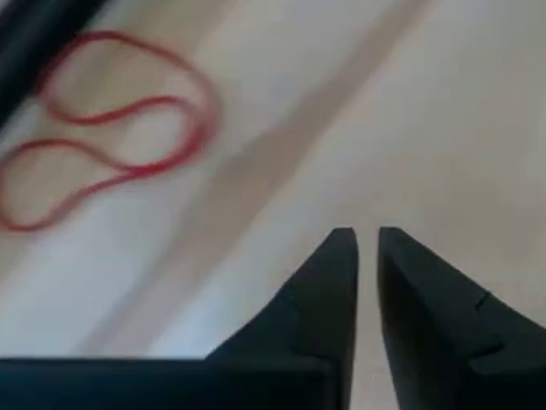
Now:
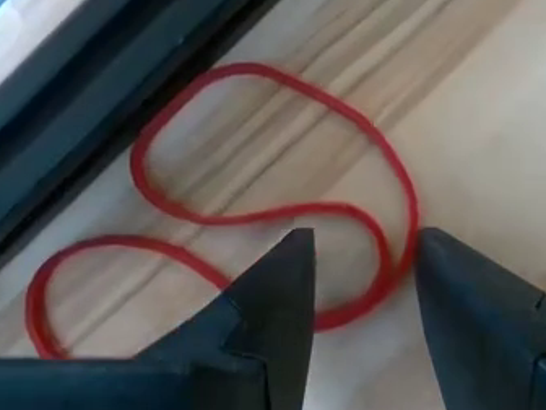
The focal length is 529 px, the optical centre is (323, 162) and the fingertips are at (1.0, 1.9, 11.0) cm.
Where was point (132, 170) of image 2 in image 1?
[43, 99]
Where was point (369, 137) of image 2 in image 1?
[177, 64]
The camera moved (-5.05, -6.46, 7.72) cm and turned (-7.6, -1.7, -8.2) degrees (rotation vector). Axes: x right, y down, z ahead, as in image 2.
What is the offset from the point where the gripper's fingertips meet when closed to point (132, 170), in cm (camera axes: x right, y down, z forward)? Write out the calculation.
Same point in image 1: (43, 99)
Lens distortion: small
Corrected for the turn = (43, 99) rotated by (7.6, 1.7, 8.2) degrees = (72, -11)
Shift in y = -11 − 170 = -181 px
Pixels from centre = -11 − 162 = -173 px
Depth = (focal length × move down − pixels from centre × move ahead) ÷ shift = (529 × (-6.46) − (-173) × 7.72) ÷ (-181) = (-3417.34 − (-1335.56)) ÷ (-181) = -2081.78 ÷ (-181) = 11.5 cm
Right of the camera = (x − centre x) × depth ÷ focal length = (132 − 323) × 11.5 ÷ 529 = -4.2 cm
Down from the camera = (y − centre y) × depth ÷ focal length = (170 − 162) × 11.5 ÷ 529 = 0.2 cm
From the fingertips = (right, down, depth) − fingertips = (-4.2, 0.2, 11.5) − (1.0, 1.9, 11.0) = (-5.2, -1.7, 0.5) cm
If I closed now, would that point be between the fingertips? no
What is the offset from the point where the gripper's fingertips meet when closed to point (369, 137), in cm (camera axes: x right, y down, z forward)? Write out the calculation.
Same point in image 1: (177, 64)
Lens distortion: small
Corrected for the turn = (177, 64) rotated by (7.6, 1.7, 8.2) degrees = (210, -29)
Shift in y = -29 − 137 = -166 px
Pixels from centre = -29 − 162 = -191 px
Depth = (focal length × move down − pixels from centre × move ahead) ÷ shift = (529 × (-6.46) − (-191) × 7.72) ÷ (-166) = (-3417.34 − (-1474.52)) ÷ (-166) = -1942.82 ÷ (-166) = 11.7 cm
Right of the camera = (x − centre x) × depth ÷ focal length = (369 − 323) × 11.7 ÷ 529 = 1.0 cm
Down from the camera = (y − centre y) × depth ÷ focal length = (137 − 162) × 11.7 ÷ 529 = -0.6 cm
From the fingertips = (right, down, depth) − fingertips = (1.0, -0.6, 11.7) − (1.0, 1.9, 11.0) = (0.0, -2.5, 0.7) cm
If I closed now, would that point be between the fingertips? no
